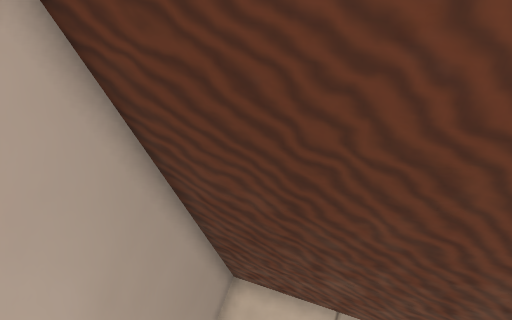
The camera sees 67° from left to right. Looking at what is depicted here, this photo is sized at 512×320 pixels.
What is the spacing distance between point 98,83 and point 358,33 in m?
0.30

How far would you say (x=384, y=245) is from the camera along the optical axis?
0.52m

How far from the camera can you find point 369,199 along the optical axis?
0.43m

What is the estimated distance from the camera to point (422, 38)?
0.789 ft

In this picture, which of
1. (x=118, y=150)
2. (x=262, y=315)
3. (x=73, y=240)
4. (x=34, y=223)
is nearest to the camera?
(x=34, y=223)

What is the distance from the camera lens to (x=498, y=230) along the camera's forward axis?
0.39 meters

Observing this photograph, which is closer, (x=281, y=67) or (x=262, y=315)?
(x=281, y=67)

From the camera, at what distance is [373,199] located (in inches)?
16.84

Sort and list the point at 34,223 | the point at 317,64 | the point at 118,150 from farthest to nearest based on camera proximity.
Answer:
the point at 118,150 → the point at 34,223 → the point at 317,64

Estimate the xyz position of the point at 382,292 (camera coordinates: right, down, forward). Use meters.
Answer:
(0.225, 0.236, 0.692)

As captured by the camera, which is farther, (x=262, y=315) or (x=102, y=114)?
(x=262, y=315)

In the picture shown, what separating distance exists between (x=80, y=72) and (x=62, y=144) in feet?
0.25

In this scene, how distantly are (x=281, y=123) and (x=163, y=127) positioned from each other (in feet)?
0.54

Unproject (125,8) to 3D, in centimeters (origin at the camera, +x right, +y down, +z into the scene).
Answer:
(-10.5, -12.2, 31.3)

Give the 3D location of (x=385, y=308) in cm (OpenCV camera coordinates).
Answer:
(25.7, 29.4, 77.1)

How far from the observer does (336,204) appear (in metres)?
0.47

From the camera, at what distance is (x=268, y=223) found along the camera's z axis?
606 mm

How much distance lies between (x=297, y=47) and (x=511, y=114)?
0.503ft

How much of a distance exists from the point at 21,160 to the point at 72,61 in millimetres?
109

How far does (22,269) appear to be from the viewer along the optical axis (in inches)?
15.30

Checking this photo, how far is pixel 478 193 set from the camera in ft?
1.15

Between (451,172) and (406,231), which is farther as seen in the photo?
(406,231)

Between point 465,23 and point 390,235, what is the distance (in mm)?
320
